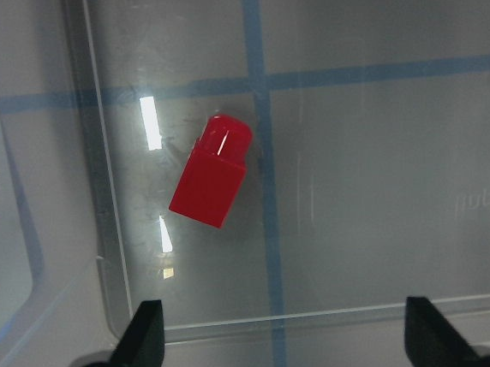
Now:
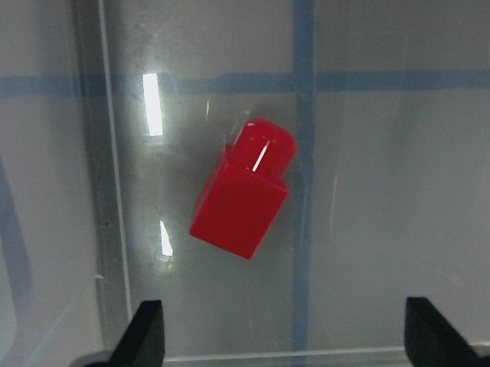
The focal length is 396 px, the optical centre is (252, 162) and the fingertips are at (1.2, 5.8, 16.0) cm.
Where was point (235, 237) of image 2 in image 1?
[206, 208]
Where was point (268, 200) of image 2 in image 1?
[230, 177]
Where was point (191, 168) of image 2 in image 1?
[172, 160]
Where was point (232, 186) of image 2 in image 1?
[201, 168]
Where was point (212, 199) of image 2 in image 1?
[186, 179]
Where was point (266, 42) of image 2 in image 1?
[224, 52]
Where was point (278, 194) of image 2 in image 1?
[238, 172]
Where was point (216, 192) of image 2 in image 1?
[189, 173]
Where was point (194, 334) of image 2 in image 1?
[185, 303]
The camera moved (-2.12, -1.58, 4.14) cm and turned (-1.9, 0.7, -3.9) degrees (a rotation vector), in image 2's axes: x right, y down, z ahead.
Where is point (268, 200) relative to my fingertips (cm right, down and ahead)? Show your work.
In image 1: (230, 177)
Lens distortion: small
Corrected for the turn = (230, 177) rotated by (1.9, -0.7, 3.9) degrees = (225, 162)
Disparity in x = 225 − 268 = -43 px
Pixels from centre = 225 − 252 = -27 px
Depth = (focal length × move right − pixels from centre × move ahead) ÷ disparity = (396 × (-2.12) − (-27) × 4.14) ÷ (-43) = (-839.52 − (-111.78)) ÷ (-43) = -727.74 ÷ (-43) = 16.9 cm
Right of the camera = (x − centre x) × depth ÷ focal length = (268 − 252) × 16.9 ÷ 396 = 0.7 cm
Down from the camera = (y − centre y) × depth ÷ focal length = (200 − 162) × 16.9 ÷ 396 = 1.6 cm
From the fingertips = (right, down, depth) − fingertips = (0.7, 1.6, 16.9) − (1.2, 5.8, 16.0) = (-0.5, -4.2, 0.9) cm
Between the fingers? no
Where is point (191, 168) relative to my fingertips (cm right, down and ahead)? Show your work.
In image 1: (172, 160)
Lens distortion: small
Corrected for the turn = (172, 160) rotated by (1.9, -0.7, 3.9) degrees = (168, 141)
Disparity in y = 141 − 168 = -27 px
Pixels from centre = 141 − 162 = -21 px
Depth = (focal length × move down − pixels from centre × move ahead) ÷ disparity = (396 × (-1.58) − (-21) × 4.14) ÷ (-27) = (-625.68 − (-86.94)) ÷ (-27) = -538.74 ÷ (-27) = 20.0 cm
Right of the camera = (x − centre x) × depth ÷ focal length = (191 − 252) × 20.0 ÷ 396 = -3.1 cm
Down from the camera = (y − centre y) × depth ÷ focal length = (168 − 162) × 20.0 ÷ 396 = 0.3 cm
From the fingertips = (right, down, depth) − fingertips = (-3.1, 0.3, 20.0) − (1.2, 5.8, 16.0) = (-4.3, -5.5, 4.0) cm
Between the fingers? no
